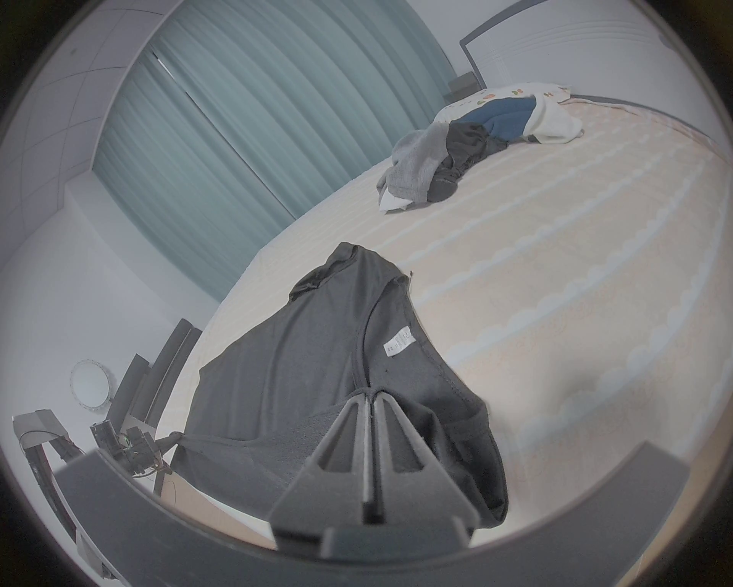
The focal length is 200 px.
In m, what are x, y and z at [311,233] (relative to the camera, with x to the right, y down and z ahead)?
(-0.208, -0.229, 0.724)

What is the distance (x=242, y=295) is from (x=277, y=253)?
0.25 m

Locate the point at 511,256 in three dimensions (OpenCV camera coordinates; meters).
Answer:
(0.152, -0.039, 0.177)

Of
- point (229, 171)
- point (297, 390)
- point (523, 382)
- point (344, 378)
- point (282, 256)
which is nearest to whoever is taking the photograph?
point (523, 382)

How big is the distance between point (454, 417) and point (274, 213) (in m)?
1.84

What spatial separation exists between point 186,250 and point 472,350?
8.826 ft

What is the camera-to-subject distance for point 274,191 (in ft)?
4.70

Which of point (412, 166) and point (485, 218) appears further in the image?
point (412, 166)

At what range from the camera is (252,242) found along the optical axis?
1722mm

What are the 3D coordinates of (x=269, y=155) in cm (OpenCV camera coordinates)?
(-74.9, -106.8, 124.9)

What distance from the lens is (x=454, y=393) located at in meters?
0.13

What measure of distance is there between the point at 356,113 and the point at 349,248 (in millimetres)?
1390

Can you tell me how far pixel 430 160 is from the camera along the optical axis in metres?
0.32

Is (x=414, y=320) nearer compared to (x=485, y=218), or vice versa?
(x=414, y=320)

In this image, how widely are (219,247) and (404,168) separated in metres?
2.16

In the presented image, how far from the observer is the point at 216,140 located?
1098 mm

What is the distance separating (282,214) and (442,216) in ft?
5.31

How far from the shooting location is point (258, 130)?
111.3 cm

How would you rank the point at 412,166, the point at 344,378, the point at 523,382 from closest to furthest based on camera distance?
the point at 523,382 → the point at 344,378 → the point at 412,166

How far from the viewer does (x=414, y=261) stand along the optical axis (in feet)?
0.86

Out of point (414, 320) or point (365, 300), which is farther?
point (365, 300)

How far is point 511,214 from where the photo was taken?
21.1 cm

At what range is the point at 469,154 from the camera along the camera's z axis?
1.126 feet
